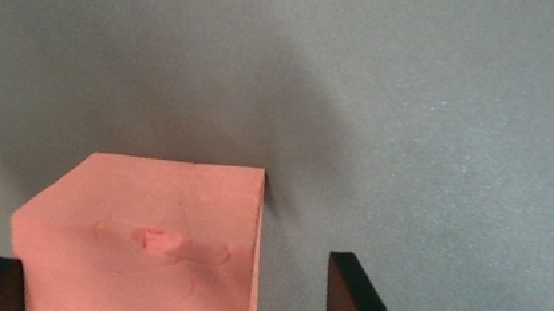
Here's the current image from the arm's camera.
Find the distance between the orange block and the camera.

It's 0.131 metres away.

Gripper needs to face the orange block. What's the shift across and up/down?

0.007 metres to the left and 0.023 metres up should do it.

